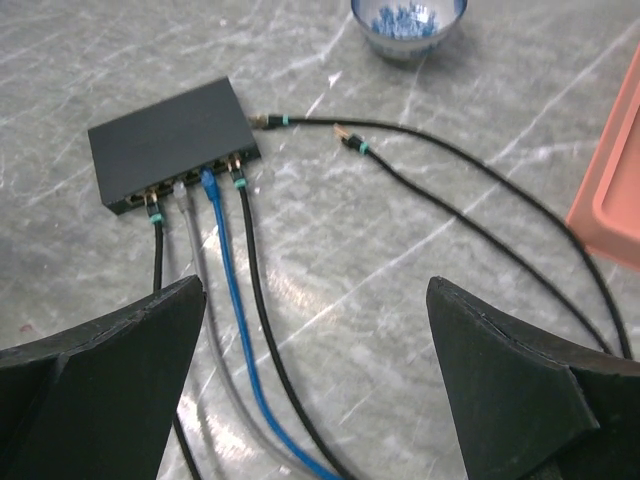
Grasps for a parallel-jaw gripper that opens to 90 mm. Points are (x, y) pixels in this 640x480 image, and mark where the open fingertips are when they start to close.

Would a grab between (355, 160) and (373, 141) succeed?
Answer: Yes

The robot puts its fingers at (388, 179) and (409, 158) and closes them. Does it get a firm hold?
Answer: No

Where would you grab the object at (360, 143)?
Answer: [[355, 161], [373, 139]]

